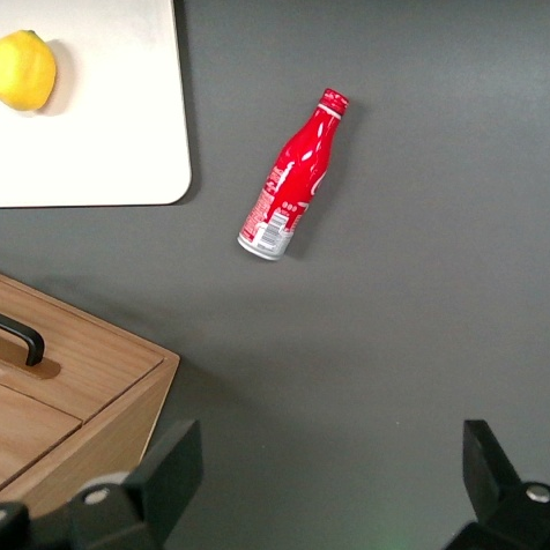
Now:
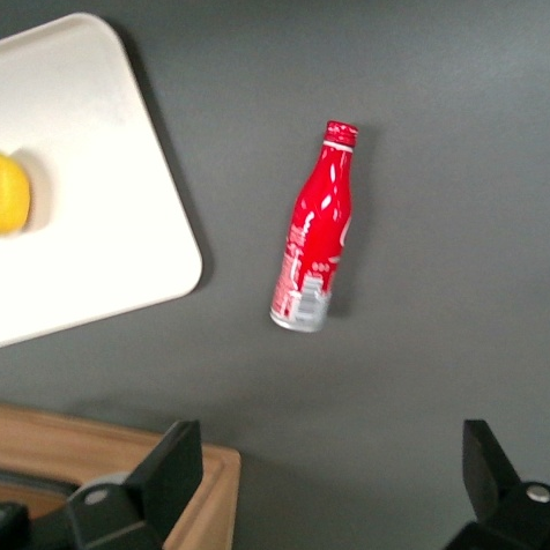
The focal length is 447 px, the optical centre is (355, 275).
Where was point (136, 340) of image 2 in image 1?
[115, 234]
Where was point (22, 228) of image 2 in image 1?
[39, 109]
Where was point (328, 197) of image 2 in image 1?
[311, 150]
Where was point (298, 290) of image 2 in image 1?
[266, 221]
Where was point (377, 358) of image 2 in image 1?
[318, 301]
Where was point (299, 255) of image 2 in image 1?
[274, 192]
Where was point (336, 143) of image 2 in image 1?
[328, 108]
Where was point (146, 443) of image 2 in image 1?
[99, 325]
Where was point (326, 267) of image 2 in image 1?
[294, 208]
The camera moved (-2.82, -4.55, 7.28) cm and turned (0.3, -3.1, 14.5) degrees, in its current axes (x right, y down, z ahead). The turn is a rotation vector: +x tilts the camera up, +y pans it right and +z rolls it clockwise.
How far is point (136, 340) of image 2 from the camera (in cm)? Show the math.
Match in image 1: (115, 234)
Lens distortion: small
Without the rotation = (115, 234) rotated by (-0.3, 3.1, -14.5) degrees = (143, 294)
Disparity in y = 294 − 340 = -46 px
Pixels from centre = 294 − 275 = 19 px
Depth = (focal length × move down − pixels from centre × move ahead) ÷ disparity = (447 × (-4.55) − 19 × 7.28) ÷ (-46) = (-2033.85 − 138.32) ÷ (-46) = -2172.17 ÷ (-46) = 47.2 cm
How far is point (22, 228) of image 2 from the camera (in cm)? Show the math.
Match in image 1: (39, 109)
Lens distortion: small
Without the rotation = (39, 109) rotated by (-0.3, 3.1, -14.5) degrees = (45, 196)
Disparity in y = 196 − 228 = -32 px
Pixels from centre = 196 − 275 = -79 px
Depth = (focal length × move down − pixels from centre × move ahead) ÷ disparity = (447 × (-4.55) − (-79) × 7.28) ÷ (-32) = (-2033.85 − (-575.12)) ÷ (-32) = -1458.73 ÷ (-32) = 45.6 cm
